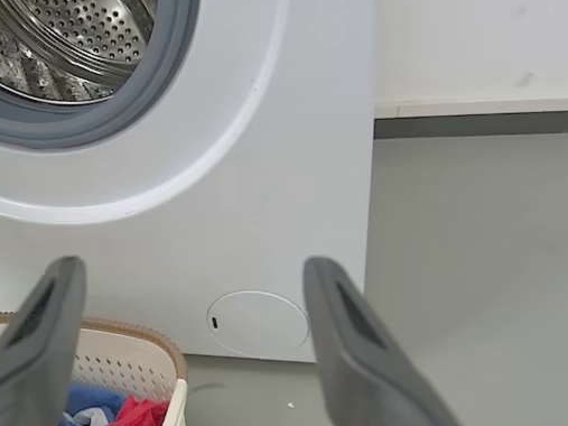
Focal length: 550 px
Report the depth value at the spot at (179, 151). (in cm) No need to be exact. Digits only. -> 51
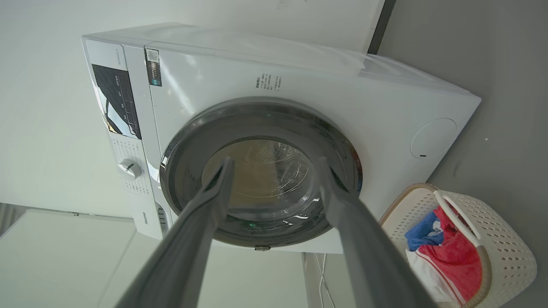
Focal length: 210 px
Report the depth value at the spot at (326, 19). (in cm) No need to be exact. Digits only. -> 87
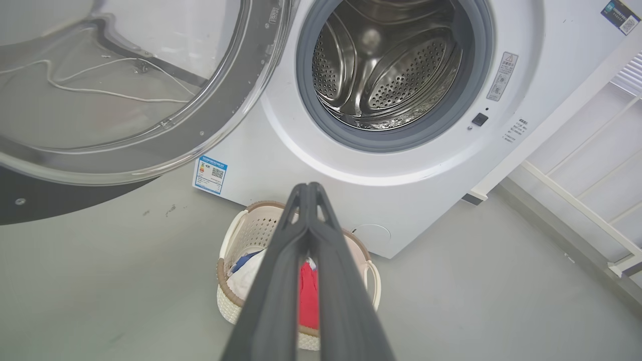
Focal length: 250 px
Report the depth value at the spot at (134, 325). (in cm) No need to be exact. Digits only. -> 42
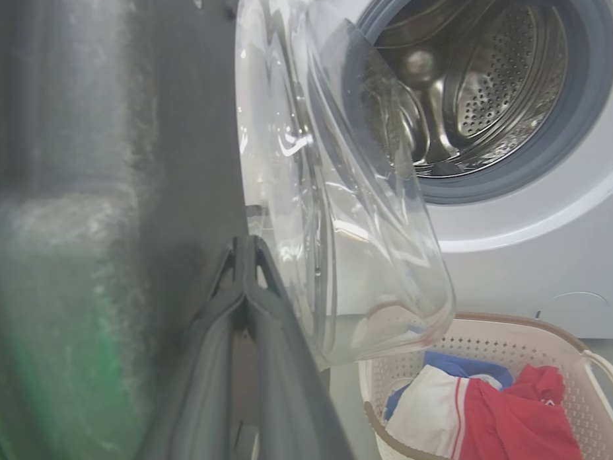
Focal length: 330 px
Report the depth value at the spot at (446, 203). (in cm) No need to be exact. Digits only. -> 55
